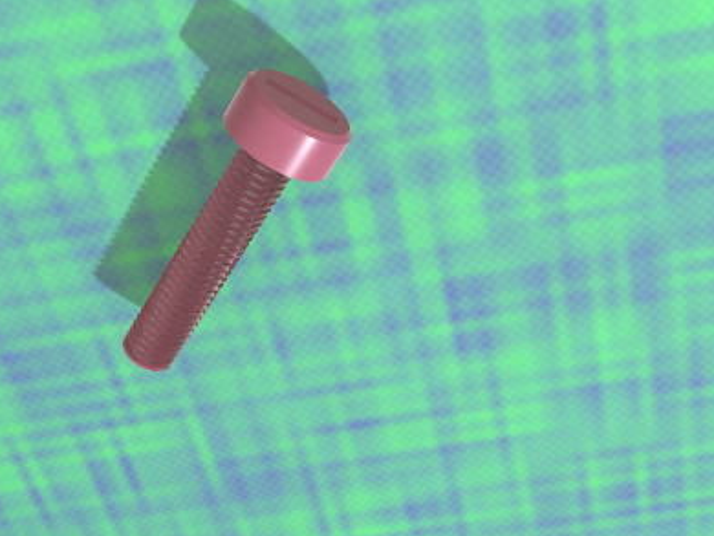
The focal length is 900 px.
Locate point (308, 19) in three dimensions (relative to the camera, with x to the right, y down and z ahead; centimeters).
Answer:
(-0.9, -4.8, 17.0)

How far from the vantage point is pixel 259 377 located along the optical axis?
0.214 metres

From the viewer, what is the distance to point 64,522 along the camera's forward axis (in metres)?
0.239

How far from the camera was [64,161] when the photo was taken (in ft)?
0.612

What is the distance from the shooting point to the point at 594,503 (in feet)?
0.759

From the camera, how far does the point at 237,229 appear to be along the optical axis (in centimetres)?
17.6

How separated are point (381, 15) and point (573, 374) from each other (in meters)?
0.096

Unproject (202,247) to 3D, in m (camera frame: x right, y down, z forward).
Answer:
(-0.031, -0.004, 0.178)

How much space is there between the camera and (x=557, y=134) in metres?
0.181

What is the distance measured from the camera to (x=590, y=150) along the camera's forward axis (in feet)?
0.598

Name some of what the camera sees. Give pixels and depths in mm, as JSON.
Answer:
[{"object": "bolt", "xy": [277, 145], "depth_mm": 159}]

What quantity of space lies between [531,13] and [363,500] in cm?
12.9

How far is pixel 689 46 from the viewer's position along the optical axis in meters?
0.171
